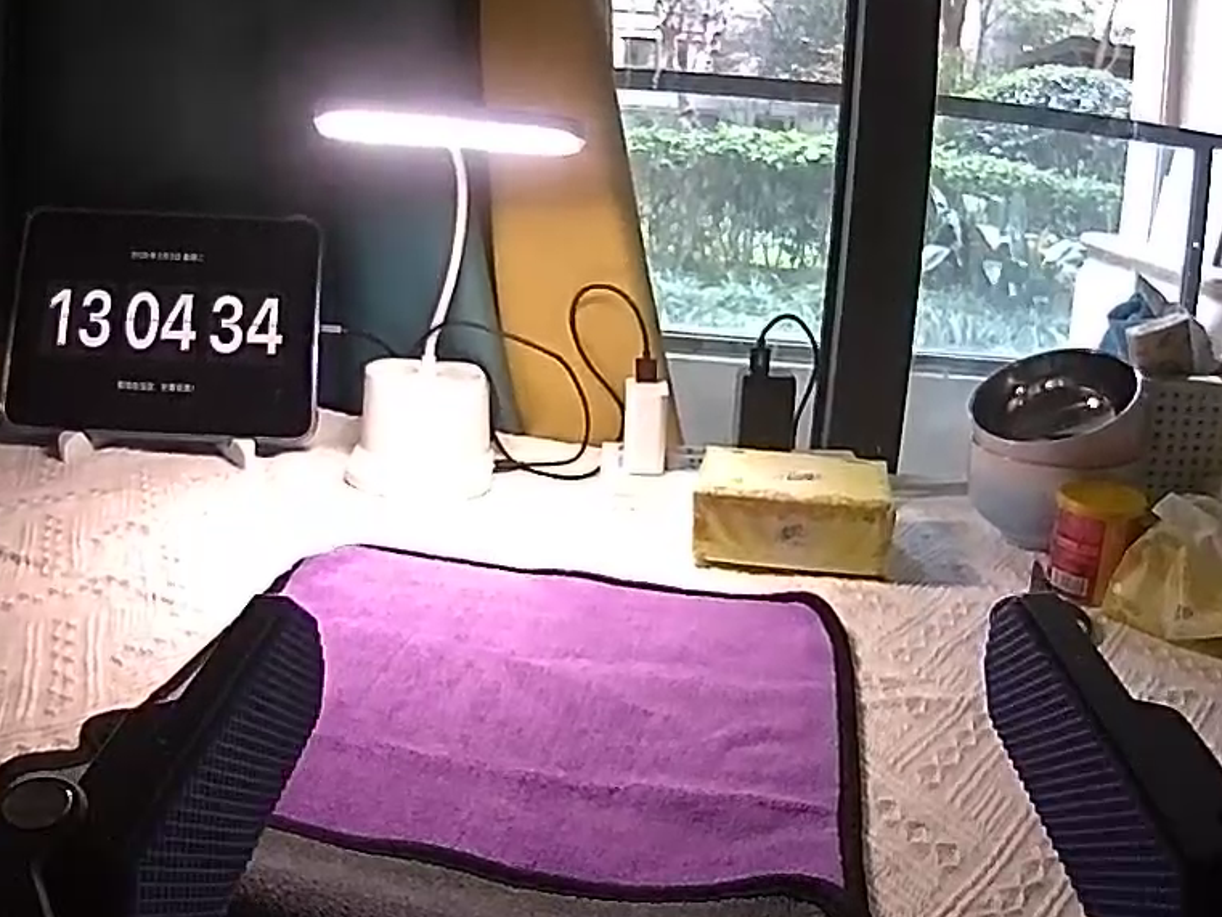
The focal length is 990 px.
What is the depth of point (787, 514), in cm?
57.1
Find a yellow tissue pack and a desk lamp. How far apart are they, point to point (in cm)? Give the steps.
Yellow tissue pack: pixel (768, 509), depth: about 57.2 cm
Desk lamp: pixel (421, 444), depth: about 69.3 cm
Difference in the image plane: about 23.5 cm
Depth difference = 69.3 - 57.2 = 12.1 cm
Distance = sqrt(difference in the image plane^2 + depth difference^2) = sqrt(23.5^2 + 12.1^2) = 26.4 cm
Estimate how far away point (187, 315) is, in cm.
69.5
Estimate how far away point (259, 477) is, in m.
0.651
